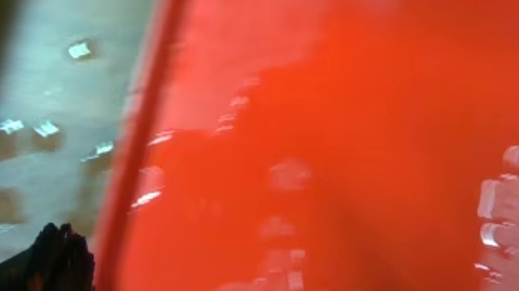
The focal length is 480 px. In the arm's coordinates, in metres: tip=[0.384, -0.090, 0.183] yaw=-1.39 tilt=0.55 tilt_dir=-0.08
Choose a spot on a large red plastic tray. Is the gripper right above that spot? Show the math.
Large red plastic tray: at (436, 92)
Spot straight below the gripper: (275, 166)
Error right in the picture ≈ 0.100 m
Error up in the picture ≈ 0.046 m
Picture right, in the arm's axes = (cos(yaw), sin(yaw)) = (cos(-1.39), sin(-1.39)) = (0.180, -0.984)
Picture up, in the arm's axes = (-sin(yaw), cos(yaw)) = (0.984, 0.180)
Move = error right · picture right + error up · picture up = 0.100 · (0.180, -0.984) + 0.046 · (0.984, 0.180) = (0.063, -0.090) m
Target = tip + move = (0.384, -0.090) + (0.063, -0.090) = (0.447, -0.180) m
Distance to move = √(0.063² + (-0.090)²) = 0.110 m
Lined up (within 0.02 m)? 0.110 ≥ 0.02, so no
